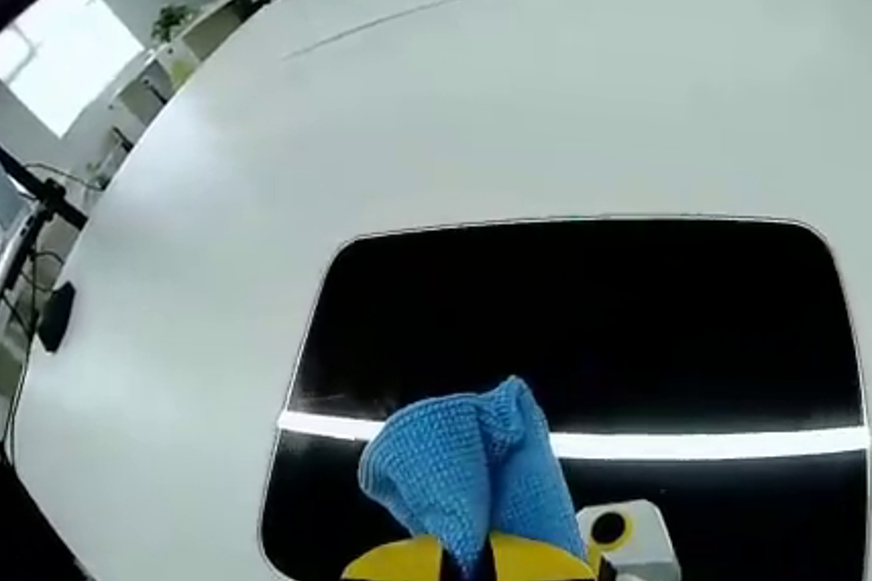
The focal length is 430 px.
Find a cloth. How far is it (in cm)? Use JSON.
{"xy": [463, 465], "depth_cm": 10.0}
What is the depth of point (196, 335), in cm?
24.1
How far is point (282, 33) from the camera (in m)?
0.543
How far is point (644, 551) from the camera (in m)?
0.103
